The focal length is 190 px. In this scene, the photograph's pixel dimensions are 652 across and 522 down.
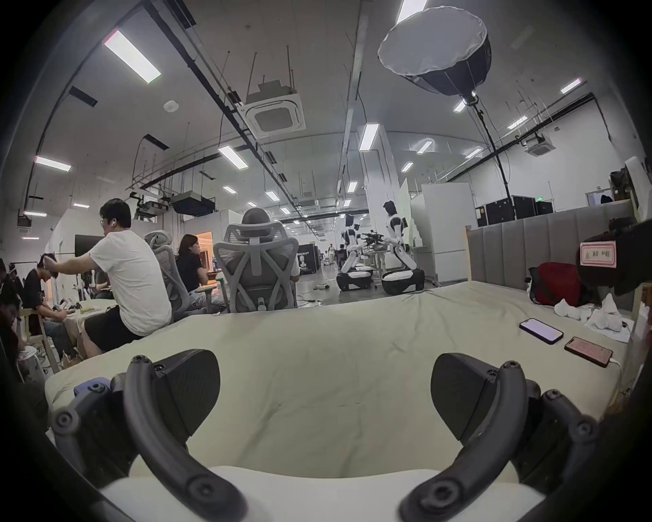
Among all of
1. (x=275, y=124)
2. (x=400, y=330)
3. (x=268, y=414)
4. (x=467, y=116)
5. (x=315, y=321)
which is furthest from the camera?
(x=467, y=116)

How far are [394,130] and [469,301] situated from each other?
283.87 inches

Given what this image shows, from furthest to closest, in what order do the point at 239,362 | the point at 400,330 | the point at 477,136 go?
the point at 477,136 → the point at 400,330 → the point at 239,362

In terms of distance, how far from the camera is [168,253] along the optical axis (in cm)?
116.4

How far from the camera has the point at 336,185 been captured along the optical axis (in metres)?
8.014

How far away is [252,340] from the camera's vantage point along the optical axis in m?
0.688

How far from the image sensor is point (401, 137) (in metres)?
5.879

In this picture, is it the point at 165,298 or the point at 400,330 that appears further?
the point at 165,298

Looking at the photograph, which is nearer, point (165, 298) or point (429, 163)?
point (165, 298)

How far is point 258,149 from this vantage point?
4441 millimetres

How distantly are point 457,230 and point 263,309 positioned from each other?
321.9 centimetres

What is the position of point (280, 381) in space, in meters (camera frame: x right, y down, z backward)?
(-0.112, 0.292, -0.404)

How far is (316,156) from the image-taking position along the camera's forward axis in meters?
6.641

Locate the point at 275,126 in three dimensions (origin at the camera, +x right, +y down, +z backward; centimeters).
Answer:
(-93.5, -245.2, -287.8)

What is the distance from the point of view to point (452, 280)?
9.400 feet

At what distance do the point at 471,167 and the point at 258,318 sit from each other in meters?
8.751

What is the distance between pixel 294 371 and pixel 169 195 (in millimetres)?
8135

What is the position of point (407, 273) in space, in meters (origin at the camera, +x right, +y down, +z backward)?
(1.278, 0.194, -2.902)

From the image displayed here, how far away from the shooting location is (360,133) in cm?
542.5

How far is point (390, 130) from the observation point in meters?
5.733

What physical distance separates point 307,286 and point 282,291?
3632mm

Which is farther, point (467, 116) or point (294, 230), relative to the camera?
point (294, 230)

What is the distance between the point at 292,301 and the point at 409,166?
7176 millimetres
